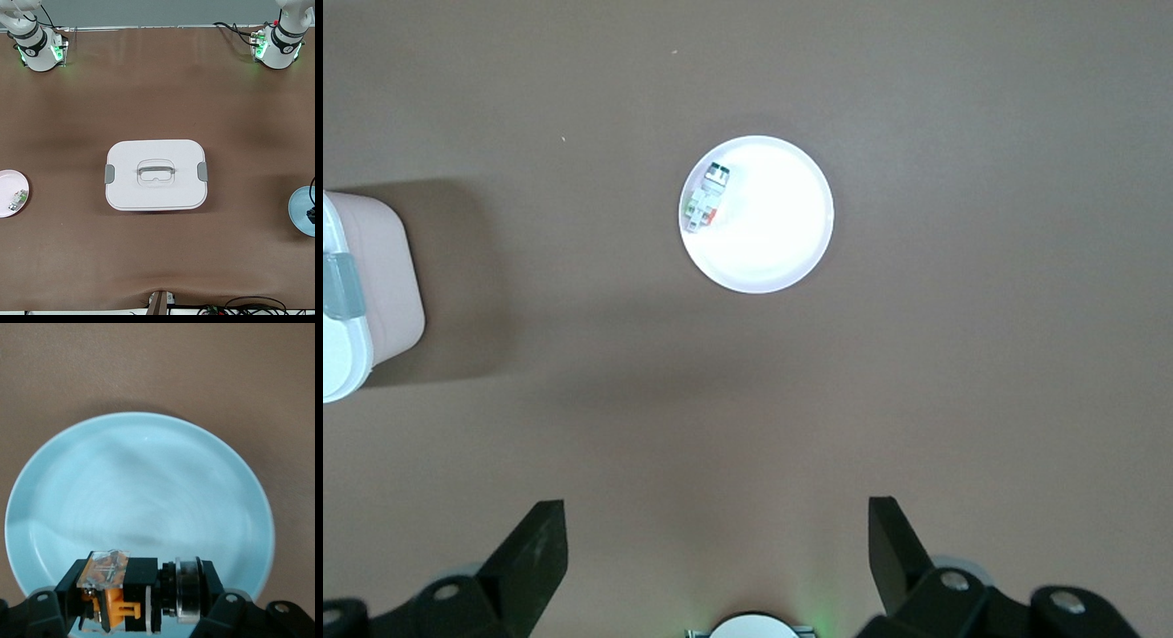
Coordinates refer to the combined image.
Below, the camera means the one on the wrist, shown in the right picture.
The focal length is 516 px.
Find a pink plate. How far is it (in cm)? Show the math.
Pixel: (783, 234)
Opposite edges: (701, 159), (811, 270)
Apparent size = √((811 − 701)² + (270 − 159)²) = 156 px
Physical size ≈ 18.5 cm
Distance from the camera = focal length × physical size ÷ apparent size = 516 × 18.5 ÷ 156 = 61.2 cm
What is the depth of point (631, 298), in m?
0.654
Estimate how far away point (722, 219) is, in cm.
62.6
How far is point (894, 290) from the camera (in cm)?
63.9
